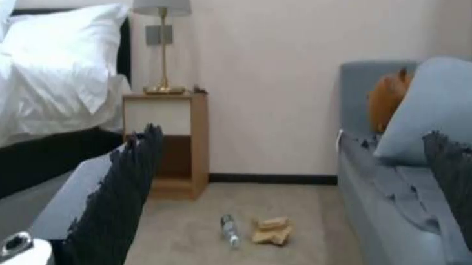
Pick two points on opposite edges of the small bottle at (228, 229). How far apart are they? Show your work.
Physical size ~ 13.6 cm
Opposite edges: (224, 215), (235, 248)
Size in pixels = sqrt((235 - 224)**2 + (248 - 215)**2) = 35 px
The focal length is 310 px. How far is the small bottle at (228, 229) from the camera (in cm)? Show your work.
Depth = focal length * physical size / size in pixels = 310 * 13.6 / 35 = 120.5 cm
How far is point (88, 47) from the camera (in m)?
1.735
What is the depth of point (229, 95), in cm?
199.5
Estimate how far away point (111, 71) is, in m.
1.789
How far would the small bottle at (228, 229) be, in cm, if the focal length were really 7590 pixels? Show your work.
Depth = focal length * physical size / size in pixels = 7590 * 13.6 / 35 = 2949.3 cm
